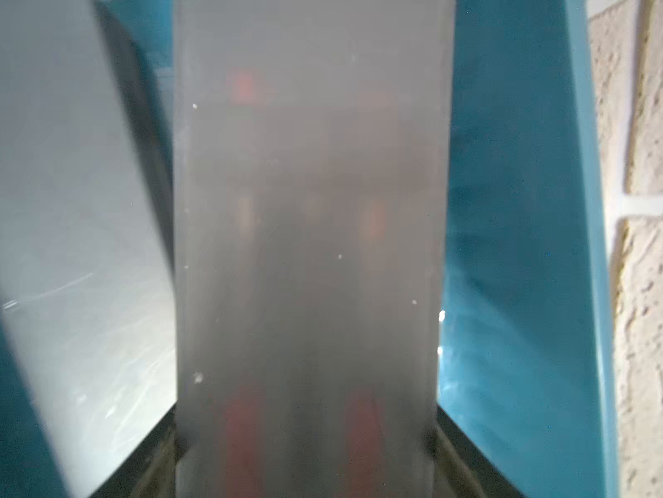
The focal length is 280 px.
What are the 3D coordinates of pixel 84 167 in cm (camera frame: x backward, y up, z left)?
(-10.2, 3.1, 9.9)

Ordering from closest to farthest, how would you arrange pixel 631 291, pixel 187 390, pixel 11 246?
pixel 187 390 → pixel 11 246 → pixel 631 291

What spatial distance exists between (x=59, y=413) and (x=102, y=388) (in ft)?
0.07

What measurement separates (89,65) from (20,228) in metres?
0.07

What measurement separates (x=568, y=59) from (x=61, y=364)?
0.717ft

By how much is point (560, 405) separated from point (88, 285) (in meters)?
0.21

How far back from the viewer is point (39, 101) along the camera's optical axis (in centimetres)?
9.5

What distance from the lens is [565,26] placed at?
0.309 ft

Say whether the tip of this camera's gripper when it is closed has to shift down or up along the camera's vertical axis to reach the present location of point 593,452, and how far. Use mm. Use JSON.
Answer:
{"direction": "down", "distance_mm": 28}

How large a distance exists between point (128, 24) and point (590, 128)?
17.5 centimetres

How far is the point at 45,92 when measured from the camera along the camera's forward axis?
0.313ft

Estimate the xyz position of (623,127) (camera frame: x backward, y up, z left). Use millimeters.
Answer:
(-181, 67, -170)

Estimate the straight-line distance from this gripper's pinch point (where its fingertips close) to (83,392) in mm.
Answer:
103

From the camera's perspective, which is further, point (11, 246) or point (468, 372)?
point (468, 372)

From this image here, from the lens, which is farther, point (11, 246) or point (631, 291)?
point (631, 291)

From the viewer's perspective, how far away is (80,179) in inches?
4.01

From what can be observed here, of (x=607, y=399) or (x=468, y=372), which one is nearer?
(x=607, y=399)

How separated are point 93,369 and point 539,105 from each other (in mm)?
203

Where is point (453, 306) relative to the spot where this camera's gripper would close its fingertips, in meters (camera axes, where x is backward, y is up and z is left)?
(-0.068, 0.019, -0.076)

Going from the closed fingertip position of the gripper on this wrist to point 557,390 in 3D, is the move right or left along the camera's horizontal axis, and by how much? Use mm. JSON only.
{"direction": "right", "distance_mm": 105}

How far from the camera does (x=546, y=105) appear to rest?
0.10m

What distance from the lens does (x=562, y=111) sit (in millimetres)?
102

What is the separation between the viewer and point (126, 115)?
0.10 metres

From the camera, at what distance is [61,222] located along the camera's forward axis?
10.2cm

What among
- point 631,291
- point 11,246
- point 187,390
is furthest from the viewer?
point 631,291

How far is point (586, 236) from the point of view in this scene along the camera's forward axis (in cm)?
10.7

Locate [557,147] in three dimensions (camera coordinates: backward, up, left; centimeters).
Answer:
(-10.6, 3.3, -7.9)
